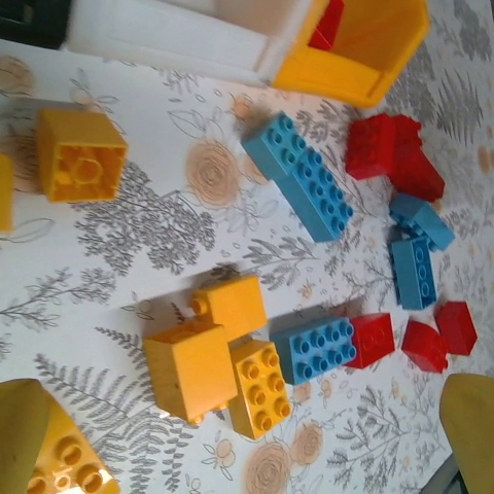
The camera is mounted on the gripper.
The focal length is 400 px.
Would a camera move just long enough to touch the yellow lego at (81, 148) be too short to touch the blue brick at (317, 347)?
yes
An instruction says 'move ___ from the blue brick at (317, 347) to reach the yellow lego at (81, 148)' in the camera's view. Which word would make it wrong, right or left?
right
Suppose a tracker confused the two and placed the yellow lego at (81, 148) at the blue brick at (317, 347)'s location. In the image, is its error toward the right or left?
right
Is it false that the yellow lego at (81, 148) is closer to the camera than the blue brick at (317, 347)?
no
